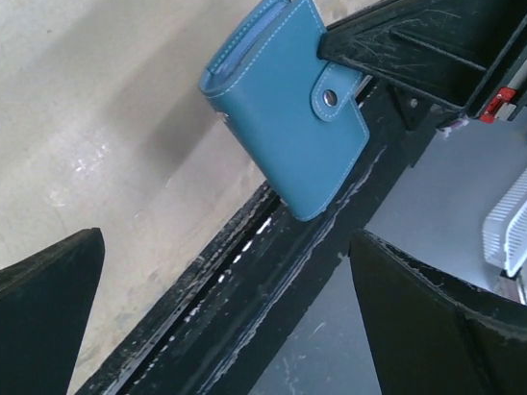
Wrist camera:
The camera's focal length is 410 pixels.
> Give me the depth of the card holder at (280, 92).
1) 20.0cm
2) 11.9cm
1)
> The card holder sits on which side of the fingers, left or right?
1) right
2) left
1)
